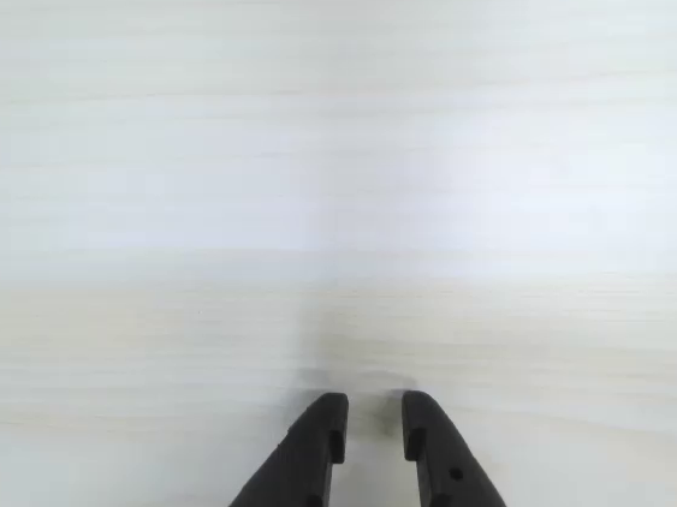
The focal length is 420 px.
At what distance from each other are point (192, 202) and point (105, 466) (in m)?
0.089

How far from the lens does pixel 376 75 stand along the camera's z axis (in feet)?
0.423

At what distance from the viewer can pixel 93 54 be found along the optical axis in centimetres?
13.5

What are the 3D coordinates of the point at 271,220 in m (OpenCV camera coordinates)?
(-0.021, -0.010, 0.128)

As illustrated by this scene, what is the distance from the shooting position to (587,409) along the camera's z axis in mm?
121

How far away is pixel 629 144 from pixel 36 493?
212mm

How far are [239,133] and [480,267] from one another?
0.084m

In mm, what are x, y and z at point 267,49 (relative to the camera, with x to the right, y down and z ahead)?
(-22, -62, 132)

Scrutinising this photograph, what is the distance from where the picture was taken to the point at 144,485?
0.414ft

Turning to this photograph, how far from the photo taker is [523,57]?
5.01 inches

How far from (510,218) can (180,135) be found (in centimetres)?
10.3

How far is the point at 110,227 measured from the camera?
5.17 inches

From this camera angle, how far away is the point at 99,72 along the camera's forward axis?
13.5 cm

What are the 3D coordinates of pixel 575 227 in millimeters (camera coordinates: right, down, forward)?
(68, -7, 124)

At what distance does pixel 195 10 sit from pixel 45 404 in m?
0.134

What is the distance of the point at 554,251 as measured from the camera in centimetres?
12.4

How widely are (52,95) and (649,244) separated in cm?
18.8

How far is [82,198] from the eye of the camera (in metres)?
0.133
